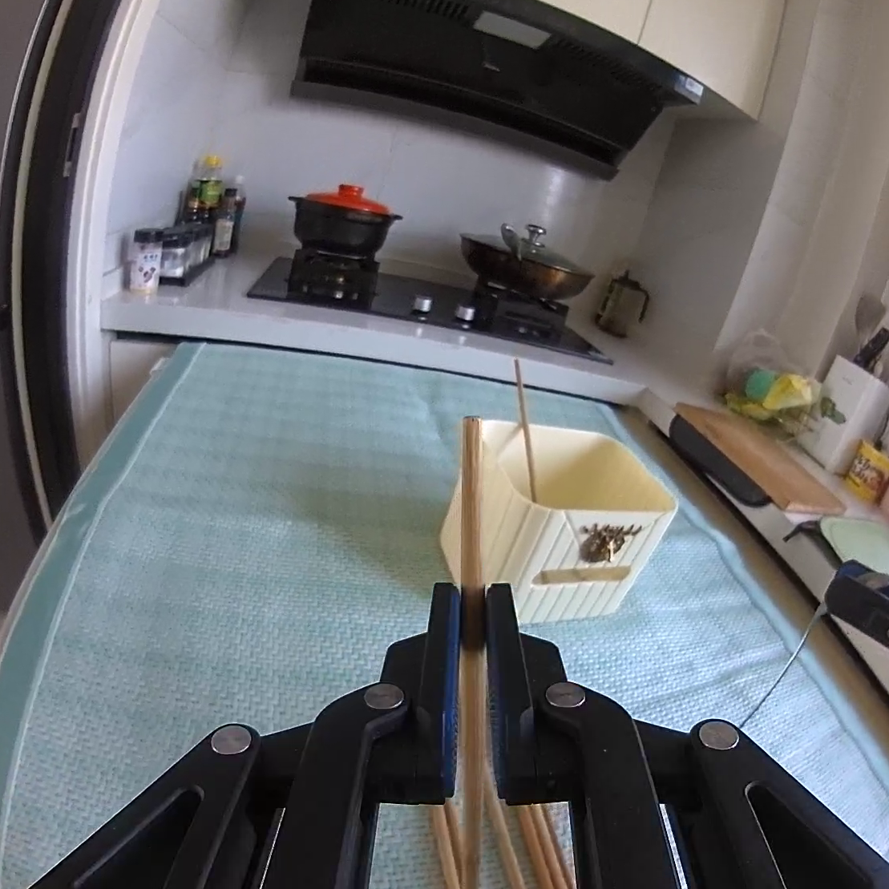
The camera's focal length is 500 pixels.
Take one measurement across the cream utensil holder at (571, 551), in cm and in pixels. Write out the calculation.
Actual size ≈ 17.5 cm
Edge pixels: (579, 430), (579, 617)
Apparent size = 617 - 430 = 187 px
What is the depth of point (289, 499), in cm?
46.0
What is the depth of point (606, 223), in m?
1.310
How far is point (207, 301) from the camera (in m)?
0.718
